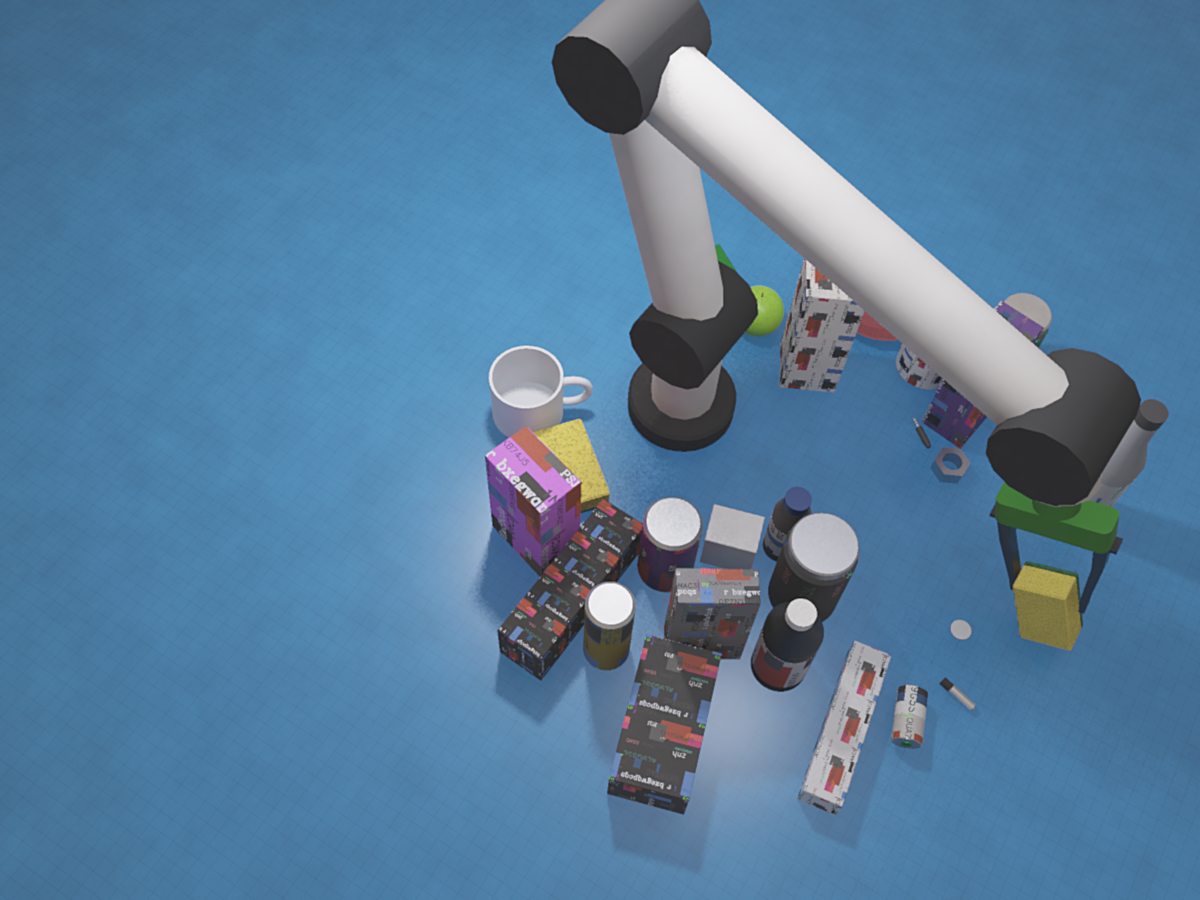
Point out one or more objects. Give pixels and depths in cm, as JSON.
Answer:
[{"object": "sponge", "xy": [1048, 605], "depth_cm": 132.2}, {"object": "coin", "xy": [960, 629], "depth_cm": 140.4}]

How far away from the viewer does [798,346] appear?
1.483 metres

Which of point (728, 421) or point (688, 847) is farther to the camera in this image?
point (728, 421)

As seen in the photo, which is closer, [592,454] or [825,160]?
[592,454]

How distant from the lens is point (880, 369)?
1584 mm

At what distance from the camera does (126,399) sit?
1.528 m

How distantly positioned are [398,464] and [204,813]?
45.5 centimetres

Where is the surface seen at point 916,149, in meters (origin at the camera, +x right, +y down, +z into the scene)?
(0.464, -0.440, 1.780)

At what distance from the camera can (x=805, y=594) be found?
1.323 m

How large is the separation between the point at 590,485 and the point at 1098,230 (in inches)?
33.00

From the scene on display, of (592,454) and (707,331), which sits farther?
(592,454)

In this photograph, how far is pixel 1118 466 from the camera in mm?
1346

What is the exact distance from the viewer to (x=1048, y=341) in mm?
1614

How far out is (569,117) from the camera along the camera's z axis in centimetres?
179.1

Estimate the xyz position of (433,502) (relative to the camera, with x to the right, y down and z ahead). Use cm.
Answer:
(-20.1, 6.3, 146.8)

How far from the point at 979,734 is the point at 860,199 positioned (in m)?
0.617

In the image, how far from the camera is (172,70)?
1.815 m

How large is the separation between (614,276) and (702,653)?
57.0 centimetres
